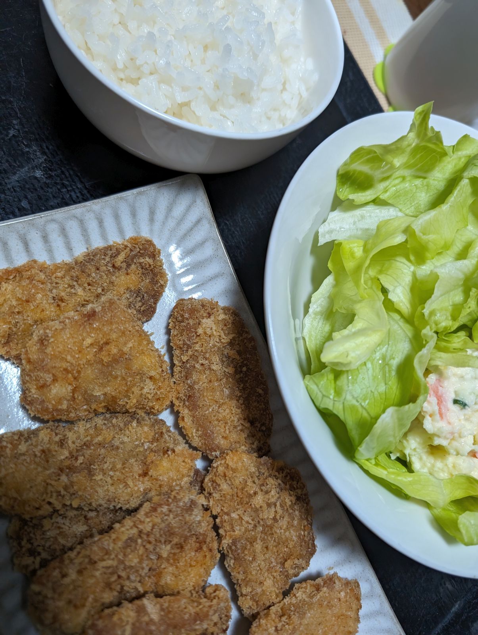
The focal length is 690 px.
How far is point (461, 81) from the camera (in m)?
0.36
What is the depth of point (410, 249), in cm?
30.4
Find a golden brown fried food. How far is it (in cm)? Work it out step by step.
Pixel: (260, 526)
Endpoints: (248, 455), (273, 603)
Apparent span = √((273 - 248)² + (603 - 455)²) = 150 px
Actual span ≈ 6.8 cm
Distance from the camera = focal length · actual span / apparent span = 690 · 6.8 / 150 = 31.3 cm
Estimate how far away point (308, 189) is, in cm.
29.7
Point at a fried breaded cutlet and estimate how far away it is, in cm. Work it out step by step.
Pixel: (75, 526)
Endpoints: (12, 553), (201, 471)
Apparent span = √((201 - 12)² + (553 - 471)²) = 206 px
Actual span ≈ 8.6 cm
Distance from the camera = focal length · actual span / apparent span = 690 · 8.6 / 206 = 28.8 cm
